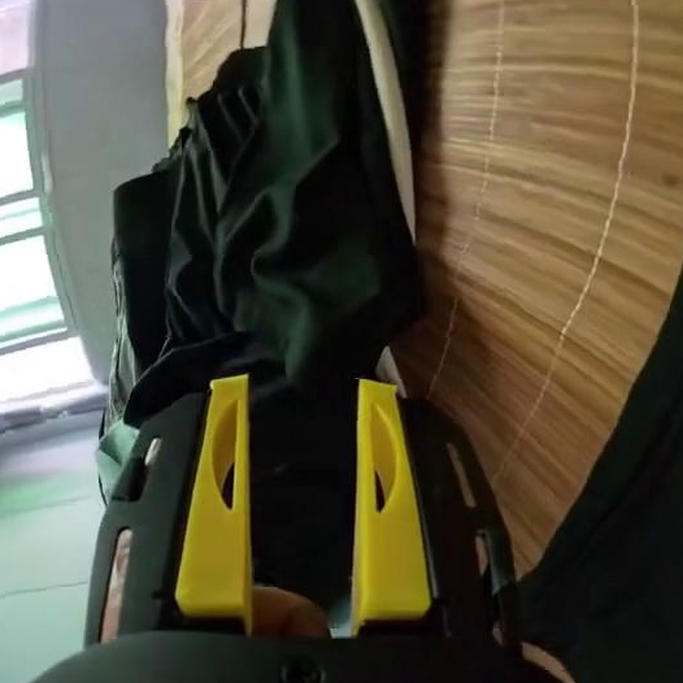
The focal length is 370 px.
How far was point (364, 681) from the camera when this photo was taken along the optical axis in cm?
3.9

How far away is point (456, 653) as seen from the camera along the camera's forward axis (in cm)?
4.4

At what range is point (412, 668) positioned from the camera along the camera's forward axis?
0.041 metres

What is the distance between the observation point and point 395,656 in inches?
1.69
